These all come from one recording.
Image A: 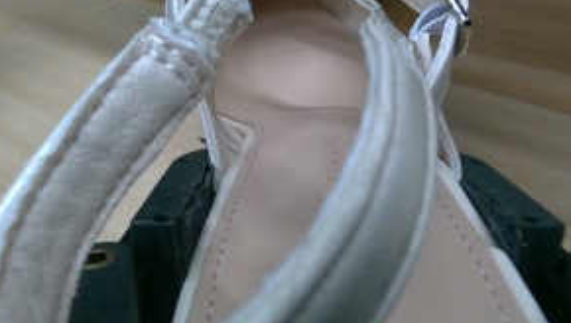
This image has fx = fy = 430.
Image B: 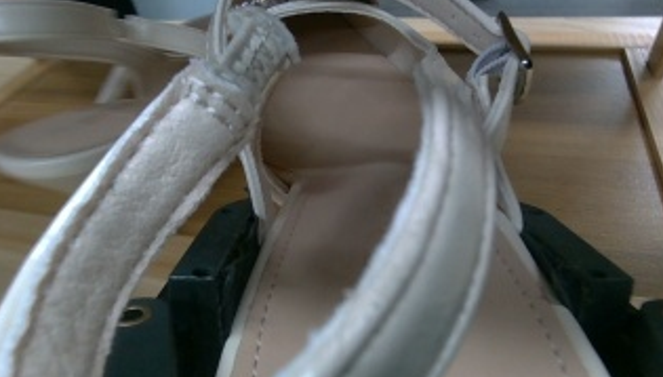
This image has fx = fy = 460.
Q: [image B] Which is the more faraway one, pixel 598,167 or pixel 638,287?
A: pixel 598,167
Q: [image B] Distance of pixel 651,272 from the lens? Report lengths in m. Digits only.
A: 0.172
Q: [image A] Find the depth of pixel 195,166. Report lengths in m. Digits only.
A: 0.094
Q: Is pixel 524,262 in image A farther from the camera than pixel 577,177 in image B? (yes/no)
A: no
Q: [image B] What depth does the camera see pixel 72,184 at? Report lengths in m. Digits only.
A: 0.160
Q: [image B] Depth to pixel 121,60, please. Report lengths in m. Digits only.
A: 0.204
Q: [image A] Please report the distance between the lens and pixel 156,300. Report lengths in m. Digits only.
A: 0.073
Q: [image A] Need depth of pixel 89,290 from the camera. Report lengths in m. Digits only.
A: 0.062
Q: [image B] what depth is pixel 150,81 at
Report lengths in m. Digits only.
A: 0.220
